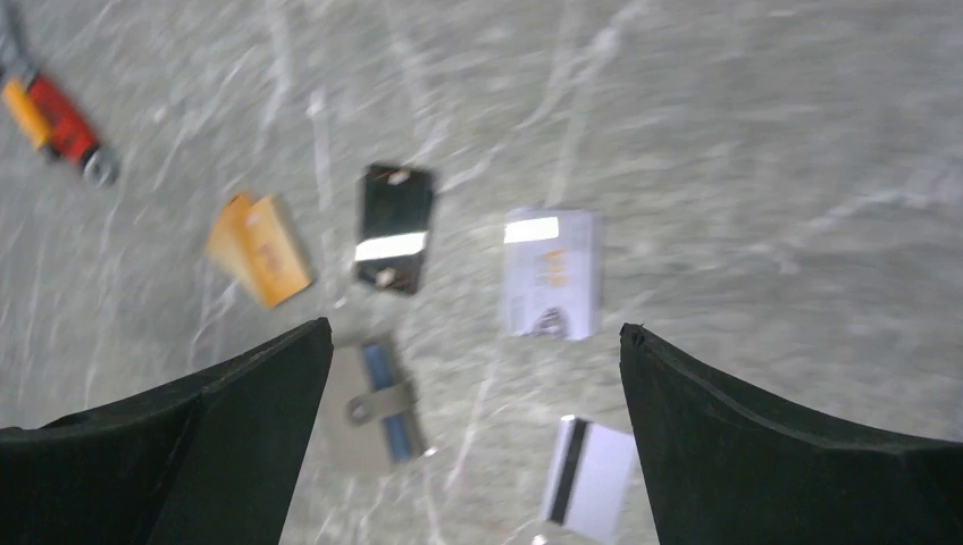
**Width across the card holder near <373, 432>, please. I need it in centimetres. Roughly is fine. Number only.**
8

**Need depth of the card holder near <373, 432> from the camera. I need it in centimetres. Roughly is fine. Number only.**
39

